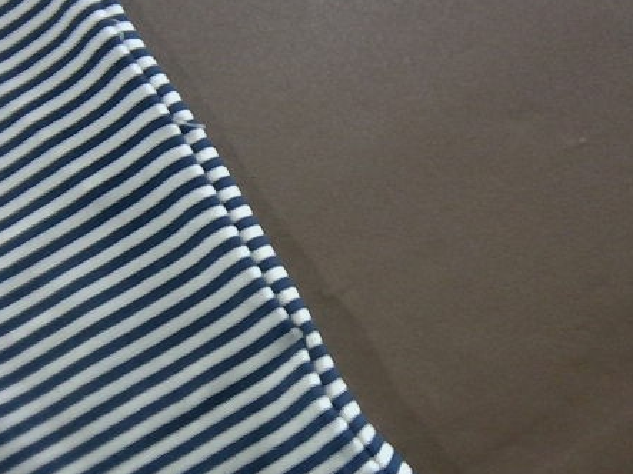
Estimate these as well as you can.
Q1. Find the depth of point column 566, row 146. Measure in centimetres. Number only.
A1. 16.4

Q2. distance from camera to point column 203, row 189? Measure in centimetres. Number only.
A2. 17.3

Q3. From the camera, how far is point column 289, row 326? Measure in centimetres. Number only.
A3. 16.4

